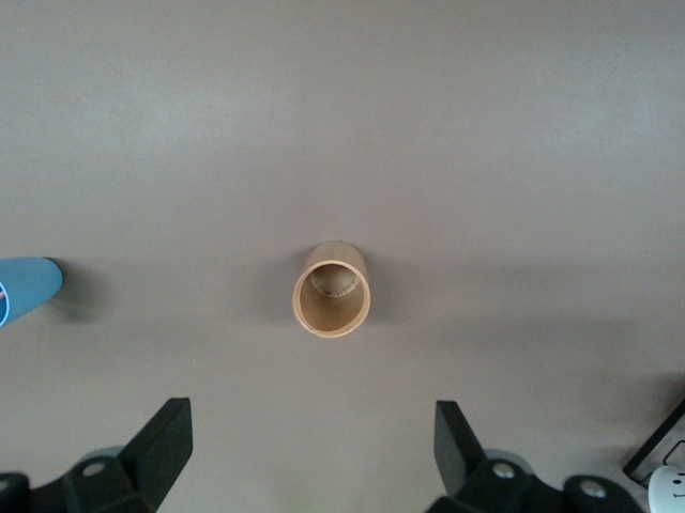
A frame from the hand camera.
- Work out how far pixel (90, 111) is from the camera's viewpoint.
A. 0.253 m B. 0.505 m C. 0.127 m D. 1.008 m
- B. 0.505 m
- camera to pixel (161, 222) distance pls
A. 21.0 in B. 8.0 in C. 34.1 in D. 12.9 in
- A. 21.0 in
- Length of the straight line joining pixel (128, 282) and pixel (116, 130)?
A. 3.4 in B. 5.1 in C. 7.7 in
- C. 7.7 in
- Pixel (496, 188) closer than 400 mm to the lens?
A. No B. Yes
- A. No
